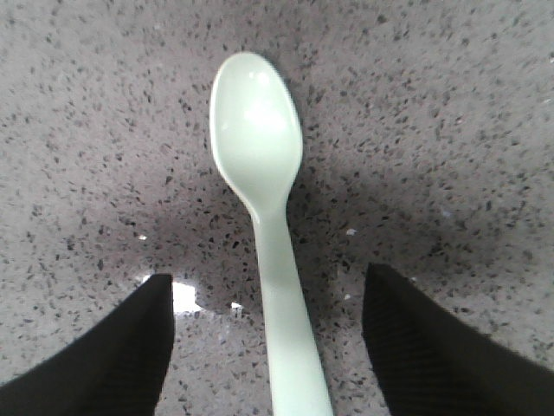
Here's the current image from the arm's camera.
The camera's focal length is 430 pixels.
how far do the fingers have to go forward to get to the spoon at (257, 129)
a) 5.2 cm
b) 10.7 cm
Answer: a
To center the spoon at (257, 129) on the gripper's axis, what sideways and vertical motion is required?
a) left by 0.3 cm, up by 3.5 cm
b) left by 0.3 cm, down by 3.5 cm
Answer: a
